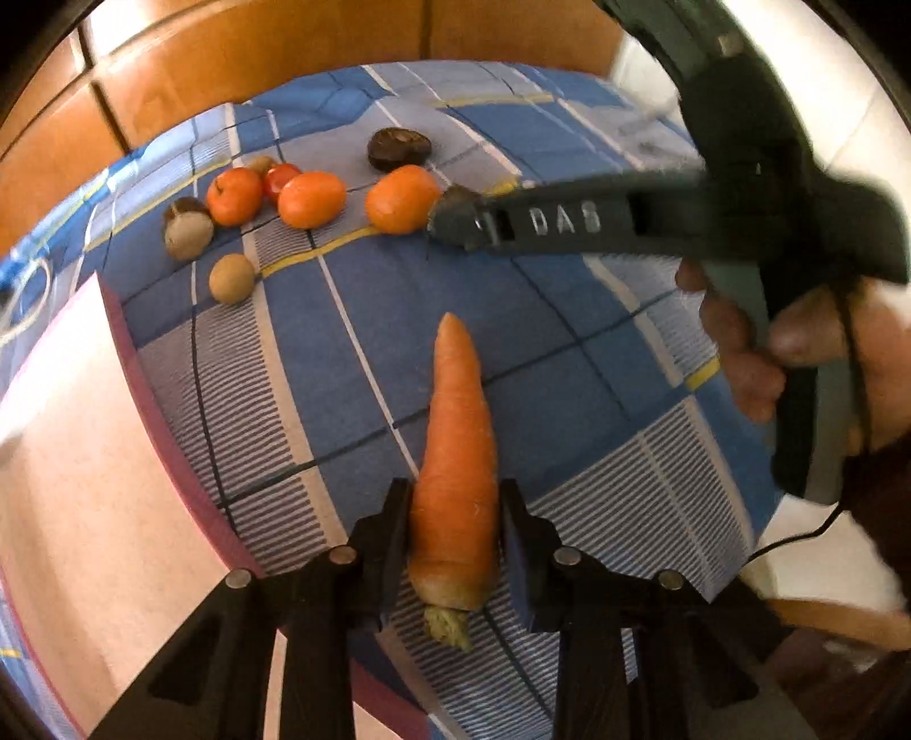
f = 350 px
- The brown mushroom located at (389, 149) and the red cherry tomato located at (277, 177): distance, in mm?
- My estimate is 73 millimeters.
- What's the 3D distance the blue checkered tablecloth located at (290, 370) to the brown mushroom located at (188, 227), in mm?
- The distance is about 122 millimeters.
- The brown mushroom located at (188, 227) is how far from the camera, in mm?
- Roughly 144 millimeters.
